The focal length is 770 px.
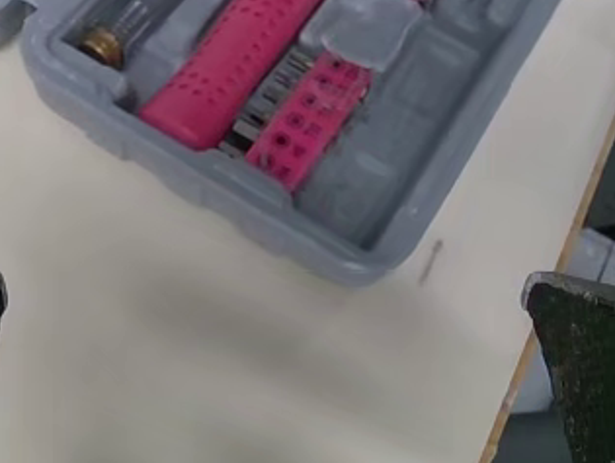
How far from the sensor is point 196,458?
173 mm

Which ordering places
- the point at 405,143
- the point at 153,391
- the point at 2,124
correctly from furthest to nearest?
the point at 405,143 > the point at 2,124 > the point at 153,391

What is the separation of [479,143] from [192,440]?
0.111 meters

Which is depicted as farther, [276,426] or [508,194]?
[508,194]

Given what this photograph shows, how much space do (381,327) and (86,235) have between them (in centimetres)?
7.9

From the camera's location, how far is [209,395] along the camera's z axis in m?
0.180

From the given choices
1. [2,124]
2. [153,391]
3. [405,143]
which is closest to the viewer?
[153,391]

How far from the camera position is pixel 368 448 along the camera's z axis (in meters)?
0.185

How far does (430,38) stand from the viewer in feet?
0.780

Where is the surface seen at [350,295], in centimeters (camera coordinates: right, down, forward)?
(1.1, 1.6, 20.1)

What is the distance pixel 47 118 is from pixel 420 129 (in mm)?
105

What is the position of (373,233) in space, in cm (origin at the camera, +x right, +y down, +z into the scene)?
(1.7, 0.0, 20.6)

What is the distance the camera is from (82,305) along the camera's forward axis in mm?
182

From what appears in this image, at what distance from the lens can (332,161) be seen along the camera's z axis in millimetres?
212

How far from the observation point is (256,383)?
0.605 ft

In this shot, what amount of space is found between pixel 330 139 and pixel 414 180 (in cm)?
2.5

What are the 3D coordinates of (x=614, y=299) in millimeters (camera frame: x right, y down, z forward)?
(35, 8, 92)

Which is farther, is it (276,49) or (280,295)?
(276,49)

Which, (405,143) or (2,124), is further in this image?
(405,143)

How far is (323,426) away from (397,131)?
8.6 cm

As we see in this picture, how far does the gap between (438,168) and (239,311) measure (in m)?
0.065

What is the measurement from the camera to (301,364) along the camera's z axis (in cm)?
19.0

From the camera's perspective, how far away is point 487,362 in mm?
202
